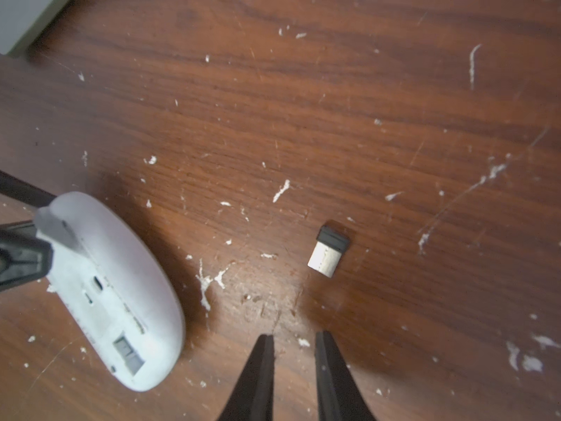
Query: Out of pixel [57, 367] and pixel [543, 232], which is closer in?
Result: Looks like pixel [543, 232].
